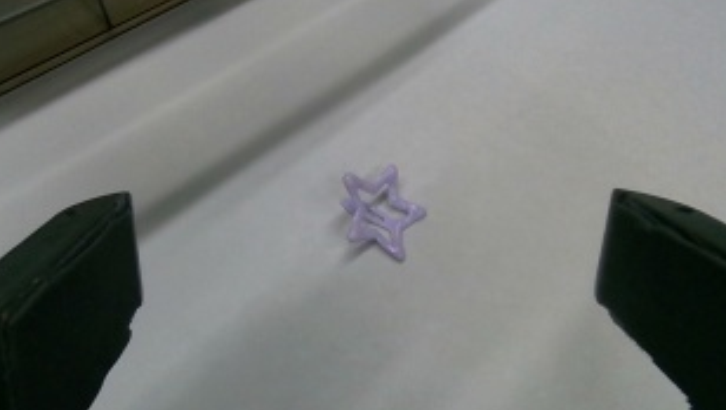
Say which is nearer to the lens: the point at (88, 232) or the purple star @ (383, 210).

The point at (88, 232).

what depth is the point at (243, 220) at

About 156 millimetres.

I'm trying to tell which is farther from the camera, the point at (698, 118) or the point at (194, 213).

The point at (698, 118).

Please tell me the depth of the point at (687, 347) as seen from the camera.

About 77 millimetres.

In this picture, how far from the camera is the point at (152, 220)?

About 152 millimetres.

So how far away from us is the point at (390, 104) in this picture?

About 186 millimetres.

Could you work out the distance between the purple star @ (383, 210) and the point at (698, 118)?

About 125 millimetres.

